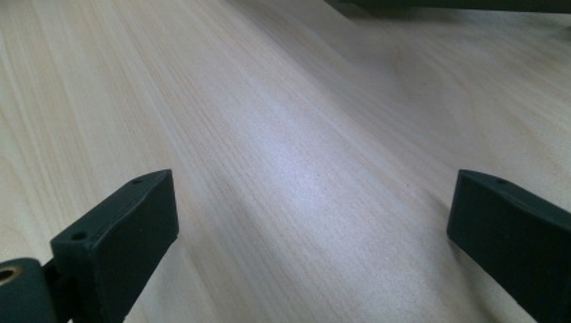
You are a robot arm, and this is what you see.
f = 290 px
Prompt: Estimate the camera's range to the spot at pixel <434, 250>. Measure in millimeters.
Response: 124mm

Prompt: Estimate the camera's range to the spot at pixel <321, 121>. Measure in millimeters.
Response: 165mm

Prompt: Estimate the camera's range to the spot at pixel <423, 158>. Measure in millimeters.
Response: 148mm

